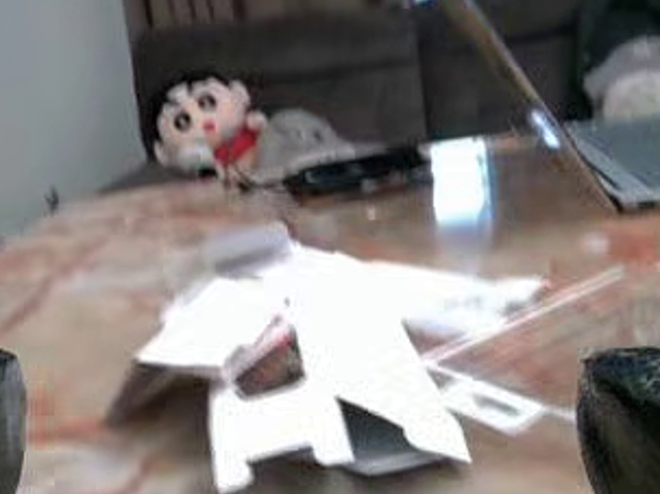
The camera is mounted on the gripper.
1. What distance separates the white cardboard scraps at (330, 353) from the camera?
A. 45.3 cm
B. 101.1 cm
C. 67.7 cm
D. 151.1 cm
A
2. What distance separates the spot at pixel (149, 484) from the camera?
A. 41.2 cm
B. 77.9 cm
A
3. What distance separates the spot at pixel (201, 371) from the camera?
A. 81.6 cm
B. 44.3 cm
B
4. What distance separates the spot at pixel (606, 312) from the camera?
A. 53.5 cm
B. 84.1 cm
A
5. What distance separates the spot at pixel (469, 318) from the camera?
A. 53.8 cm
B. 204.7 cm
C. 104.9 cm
A
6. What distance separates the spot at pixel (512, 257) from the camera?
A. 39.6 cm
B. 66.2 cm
B
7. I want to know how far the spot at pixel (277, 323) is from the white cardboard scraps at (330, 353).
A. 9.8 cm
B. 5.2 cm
B
